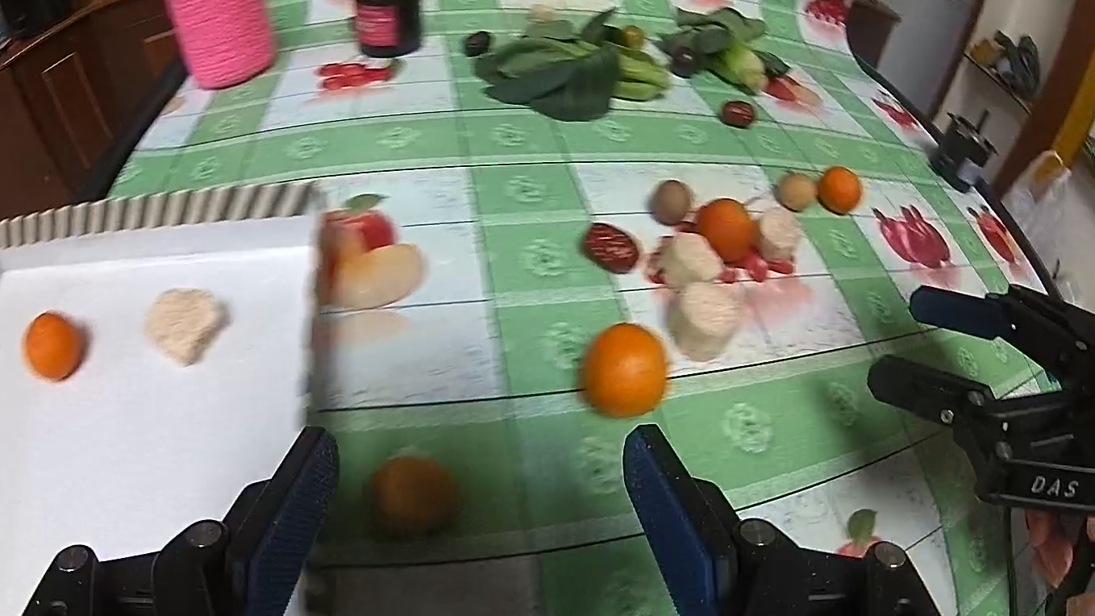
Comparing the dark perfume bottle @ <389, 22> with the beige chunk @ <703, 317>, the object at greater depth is the dark perfume bottle.
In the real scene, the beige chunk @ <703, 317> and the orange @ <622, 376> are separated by 2 inches, point to point.
